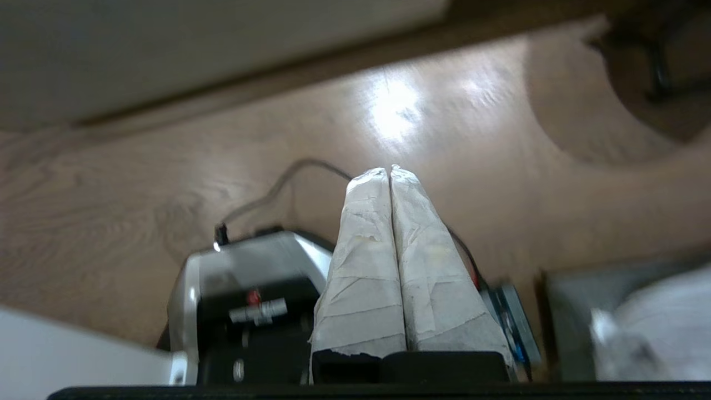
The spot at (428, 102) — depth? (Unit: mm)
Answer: Roughly 933 millimeters.
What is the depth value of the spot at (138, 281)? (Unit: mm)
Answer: Roughly 1082 millimeters.
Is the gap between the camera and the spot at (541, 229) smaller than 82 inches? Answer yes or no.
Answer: Yes.
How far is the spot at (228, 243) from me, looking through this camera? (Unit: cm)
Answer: Roughly 79.5 centimeters.
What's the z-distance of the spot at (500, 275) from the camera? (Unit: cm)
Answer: Roughly 95.4 centimeters.
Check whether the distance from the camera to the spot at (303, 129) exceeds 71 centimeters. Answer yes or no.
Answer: Yes.
